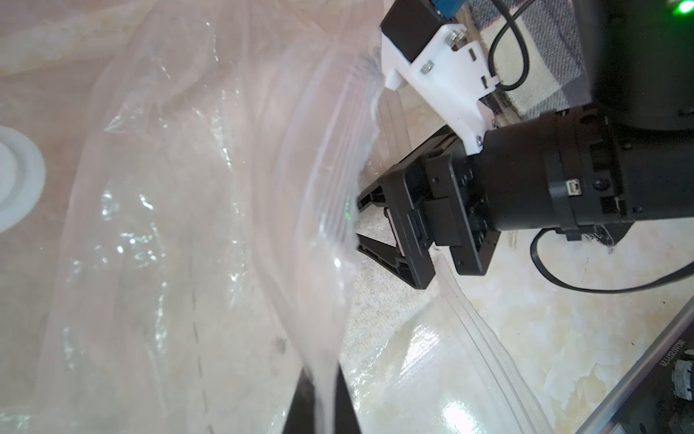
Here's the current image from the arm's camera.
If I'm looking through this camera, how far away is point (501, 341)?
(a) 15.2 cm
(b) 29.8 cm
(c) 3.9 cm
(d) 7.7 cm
b
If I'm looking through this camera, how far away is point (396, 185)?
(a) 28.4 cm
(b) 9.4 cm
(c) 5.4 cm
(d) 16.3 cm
d
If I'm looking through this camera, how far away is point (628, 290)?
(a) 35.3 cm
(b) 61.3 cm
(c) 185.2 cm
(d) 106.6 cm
a
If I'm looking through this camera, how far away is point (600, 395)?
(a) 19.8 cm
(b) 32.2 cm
b
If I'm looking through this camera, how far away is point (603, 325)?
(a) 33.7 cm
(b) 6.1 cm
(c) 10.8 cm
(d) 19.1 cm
a
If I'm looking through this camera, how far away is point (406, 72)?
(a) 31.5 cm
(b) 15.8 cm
b
